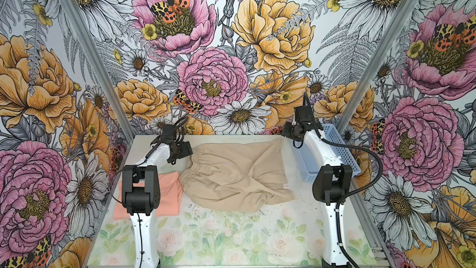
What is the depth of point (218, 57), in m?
0.93
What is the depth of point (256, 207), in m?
0.93
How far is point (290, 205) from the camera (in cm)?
98.0
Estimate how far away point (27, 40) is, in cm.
61.1
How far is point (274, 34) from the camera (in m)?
0.86
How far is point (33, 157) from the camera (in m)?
0.63
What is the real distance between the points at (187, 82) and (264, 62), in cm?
36.8
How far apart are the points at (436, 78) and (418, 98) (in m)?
0.08
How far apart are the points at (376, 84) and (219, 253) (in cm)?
98.8
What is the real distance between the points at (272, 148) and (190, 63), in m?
0.57
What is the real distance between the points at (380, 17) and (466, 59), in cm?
34.9
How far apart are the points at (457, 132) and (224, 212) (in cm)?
81.2
